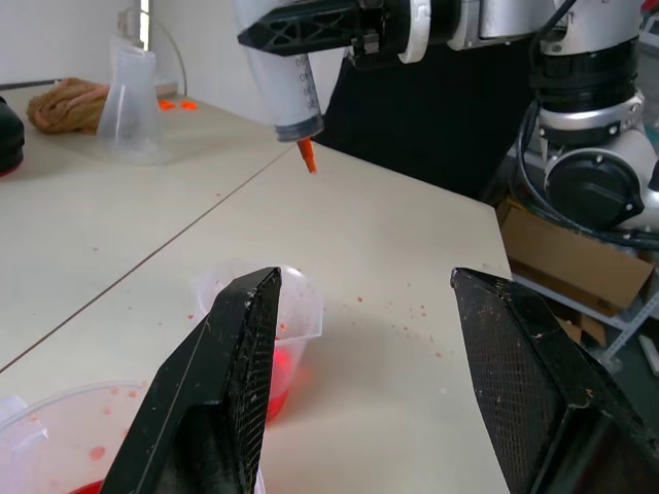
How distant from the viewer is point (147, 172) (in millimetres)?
509

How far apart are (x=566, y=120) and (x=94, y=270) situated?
382 millimetres

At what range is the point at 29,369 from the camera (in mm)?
254

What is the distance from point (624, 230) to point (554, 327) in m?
0.279

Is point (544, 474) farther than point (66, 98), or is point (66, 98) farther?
point (66, 98)

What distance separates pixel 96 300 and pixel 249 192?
0.266m

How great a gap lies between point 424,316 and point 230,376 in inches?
14.77

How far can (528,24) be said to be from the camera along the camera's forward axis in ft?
0.785

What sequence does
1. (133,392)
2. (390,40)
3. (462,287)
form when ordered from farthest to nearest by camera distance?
1. (390,40)
2. (133,392)
3. (462,287)

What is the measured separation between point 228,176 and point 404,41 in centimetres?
38.2

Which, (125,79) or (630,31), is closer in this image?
(630,31)

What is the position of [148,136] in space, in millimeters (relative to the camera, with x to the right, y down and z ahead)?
(-233, -147, 525)

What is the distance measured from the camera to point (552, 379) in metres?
0.060

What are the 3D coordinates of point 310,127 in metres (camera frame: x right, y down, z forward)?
(-0.011, -0.076, 0.251)

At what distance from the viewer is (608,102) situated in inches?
10.27

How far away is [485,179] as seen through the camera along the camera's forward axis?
31.87 inches

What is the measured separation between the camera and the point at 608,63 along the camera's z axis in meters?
0.249

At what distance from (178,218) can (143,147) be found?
147mm

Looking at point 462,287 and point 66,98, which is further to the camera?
point 66,98

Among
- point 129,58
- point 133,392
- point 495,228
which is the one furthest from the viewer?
point 495,228

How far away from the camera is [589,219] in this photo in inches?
11.45

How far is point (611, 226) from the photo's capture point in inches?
11.26

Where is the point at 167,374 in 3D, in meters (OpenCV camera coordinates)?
(-0.026, 0.020, 0.064)
